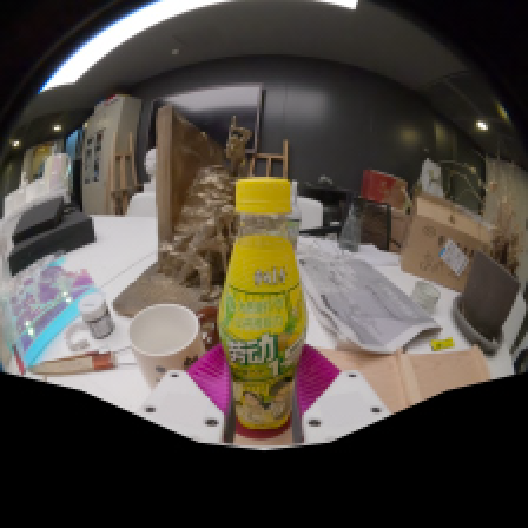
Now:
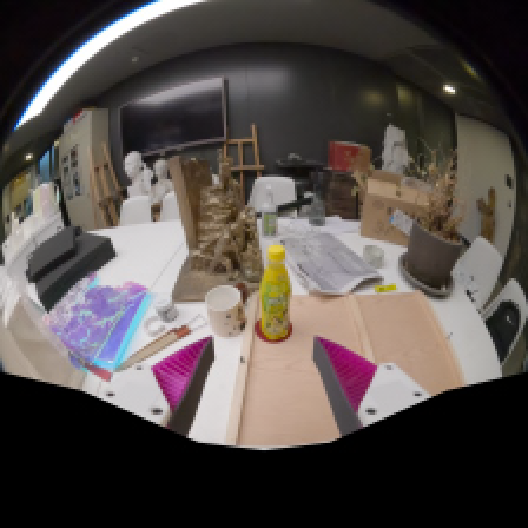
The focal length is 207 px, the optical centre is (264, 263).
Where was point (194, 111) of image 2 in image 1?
[226, 117]
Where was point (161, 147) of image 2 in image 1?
hidden
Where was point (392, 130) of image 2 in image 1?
[429, 165]
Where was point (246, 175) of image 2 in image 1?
hidden
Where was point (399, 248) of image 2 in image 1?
[448, 291]
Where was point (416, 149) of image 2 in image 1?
[449, 190]
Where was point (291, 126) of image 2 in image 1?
[325, 148]
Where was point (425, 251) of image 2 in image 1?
[491, 290]
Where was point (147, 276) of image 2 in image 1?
[108, 271]
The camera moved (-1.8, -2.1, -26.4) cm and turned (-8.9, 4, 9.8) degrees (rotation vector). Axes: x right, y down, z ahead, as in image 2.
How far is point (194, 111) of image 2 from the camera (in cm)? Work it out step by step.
Match in image 1: (226, 117)
Lens distortion: too large to triangulate
Estimated depth ≈ 181.0 cm
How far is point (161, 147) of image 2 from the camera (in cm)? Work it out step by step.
Match in image 1: hidden, so can't triangulate
Estimated depth ≈ 200.6 cm
